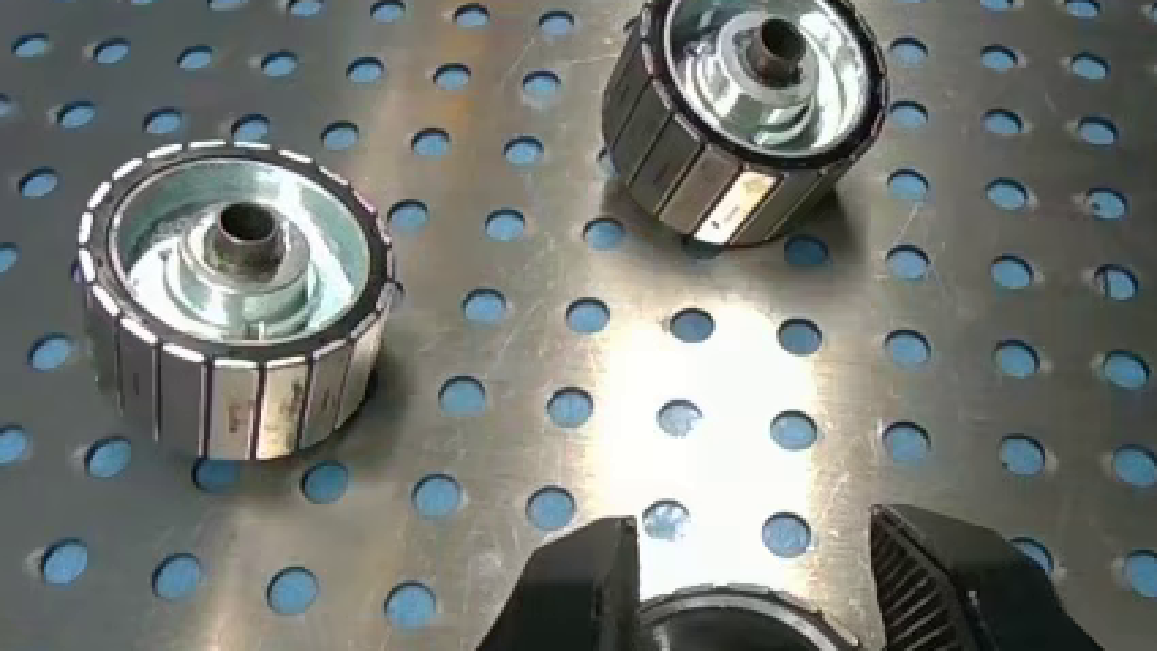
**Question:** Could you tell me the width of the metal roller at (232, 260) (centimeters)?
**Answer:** Approx. 3.6 cm.

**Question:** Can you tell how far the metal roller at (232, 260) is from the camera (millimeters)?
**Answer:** Approx. 131 mm.

